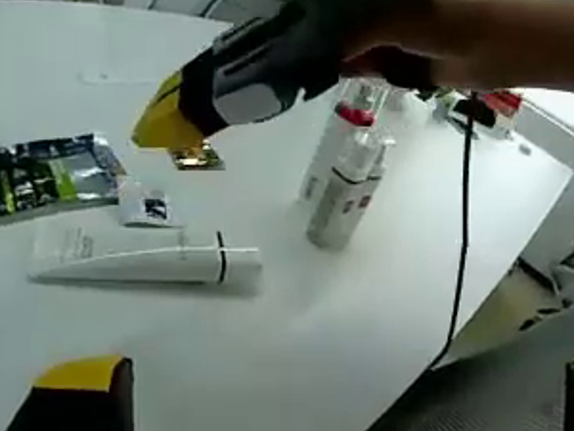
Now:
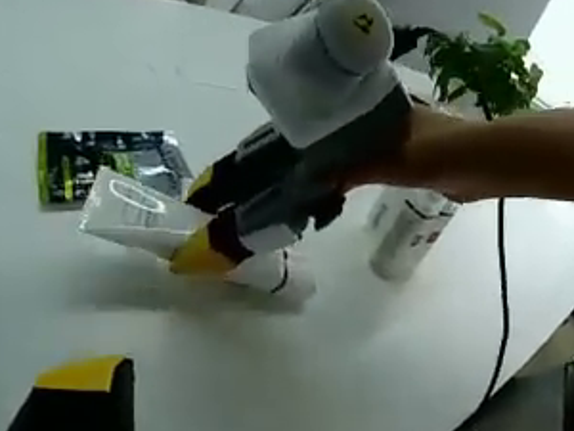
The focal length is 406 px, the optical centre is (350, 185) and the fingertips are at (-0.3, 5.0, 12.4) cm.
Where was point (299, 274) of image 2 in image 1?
[238, 259]
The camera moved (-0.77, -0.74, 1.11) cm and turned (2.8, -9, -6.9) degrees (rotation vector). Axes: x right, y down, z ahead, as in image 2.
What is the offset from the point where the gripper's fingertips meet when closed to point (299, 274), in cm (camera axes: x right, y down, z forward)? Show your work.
Same point in image 1: (238, 259)
Lens distortion: small
Corrected for the turn = (238, 259) rotated by (-2.8, 9, 6.9) degrees = (294, 267)
Parallax in y = 267 − 274 = -7 px, too small to triangulate
Depth by eye ≈ 32.0 cm
Right of the camera ≈ -4.1 cm
Down from the camera ≈ 7.2 cm
From the fingertips = (right, down, depth) − fingertips = (-4.1, 7.2, 32.0) − (-0.3, 5.0, 12.4) = (-3.8, 2.2, 19.6) cm
If I closed now, would that point be between the fingertips? no
